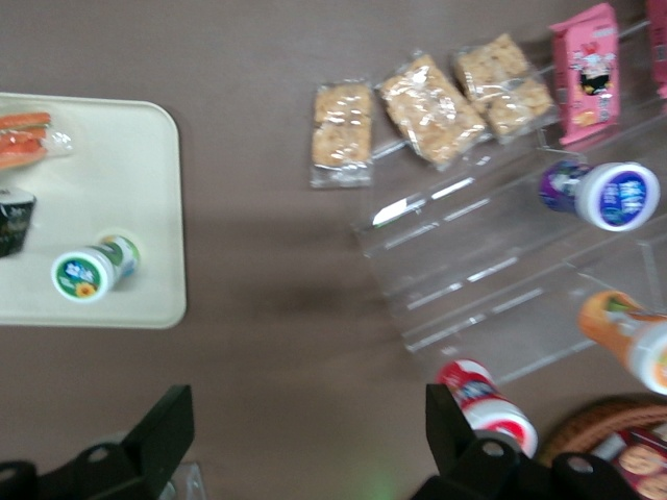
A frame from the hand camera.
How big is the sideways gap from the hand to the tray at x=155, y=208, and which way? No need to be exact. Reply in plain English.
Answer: The lateral move that lines the hand up with the tray at x=155, y=208 is 8 inches left.
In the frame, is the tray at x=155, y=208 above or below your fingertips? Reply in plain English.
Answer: In the frame, the tray at x=155, y=208 is above the fingertips.
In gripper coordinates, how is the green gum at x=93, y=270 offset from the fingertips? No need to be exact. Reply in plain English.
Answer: Seen from the gripper's frame, the fingertips reach the green gum at x=93, y=270 by moving 9 inches left, 0 inches up and 10 inches forward.
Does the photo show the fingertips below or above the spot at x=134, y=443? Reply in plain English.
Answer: In the photo, the fingertips are above the spot at x=134, y=443.
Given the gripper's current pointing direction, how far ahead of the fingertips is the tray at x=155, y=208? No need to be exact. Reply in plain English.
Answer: The axial distance from the jaws to the tray at x=155, y=208 is 13 inches.
